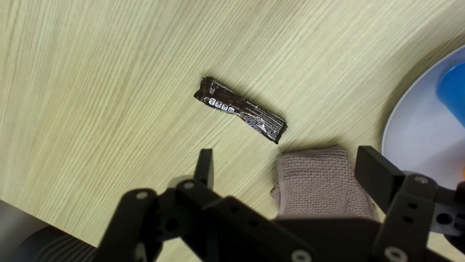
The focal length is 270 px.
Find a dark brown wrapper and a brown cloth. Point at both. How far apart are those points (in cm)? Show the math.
Dark brown wrapper: at (213, 94), depth ≈ 32.9 cm
Brown cloth: at (317, 189), depth ≈ 36.9 cm
Gap across the image ≈ 19.0 cm
Depth gap = 36.9 − 32.9 = 4.0 cm
Straight-line distance = √(gap across the image² + depth gap²) = √(19.0² + 4.0²) = 19.4 cm
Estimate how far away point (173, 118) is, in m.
0.386
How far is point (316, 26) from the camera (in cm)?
29.8
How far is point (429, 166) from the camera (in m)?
0.362
